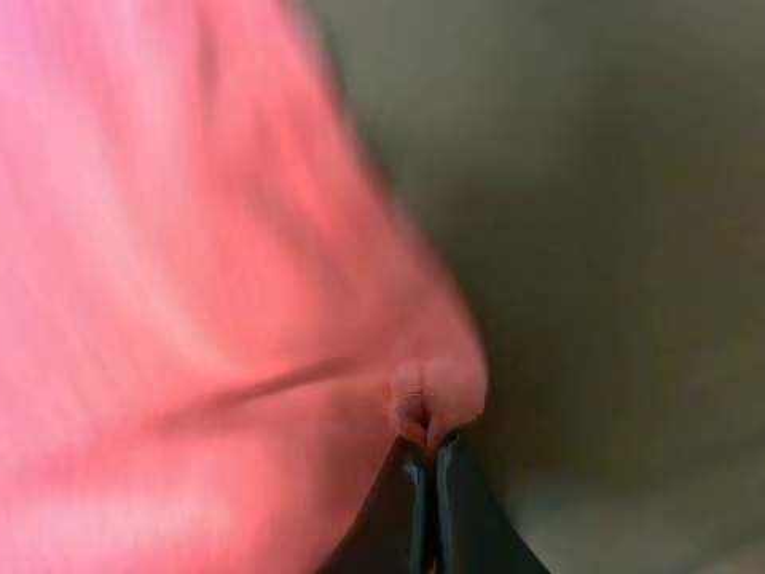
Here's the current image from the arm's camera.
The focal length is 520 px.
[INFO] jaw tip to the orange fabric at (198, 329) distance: 8.3 centimeters
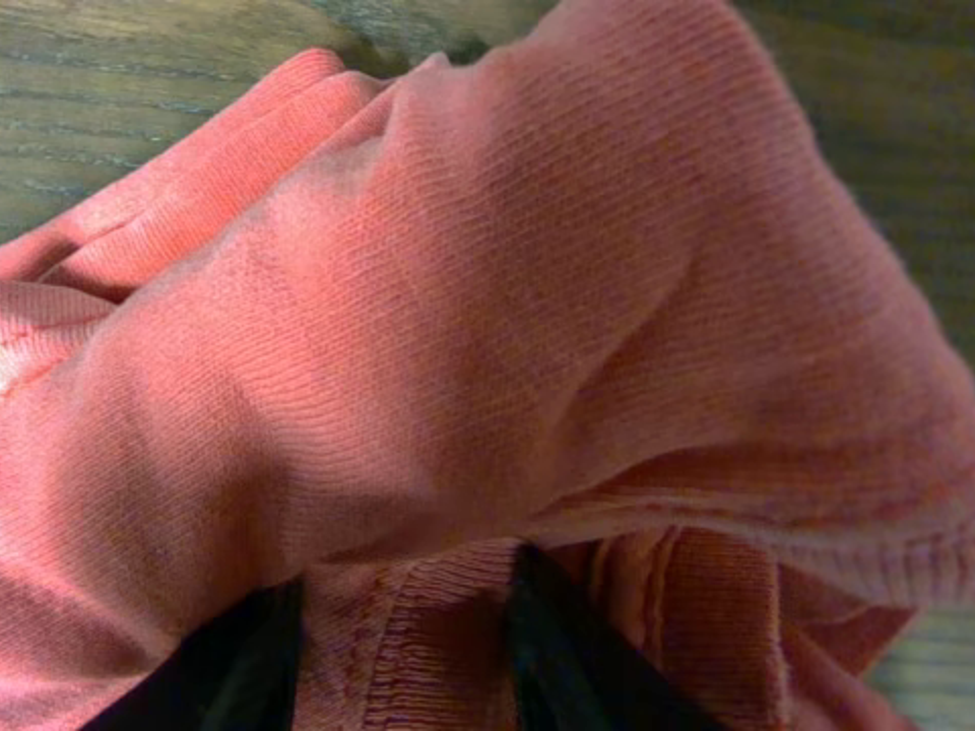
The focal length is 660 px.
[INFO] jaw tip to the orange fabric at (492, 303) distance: 5.2 centimeters
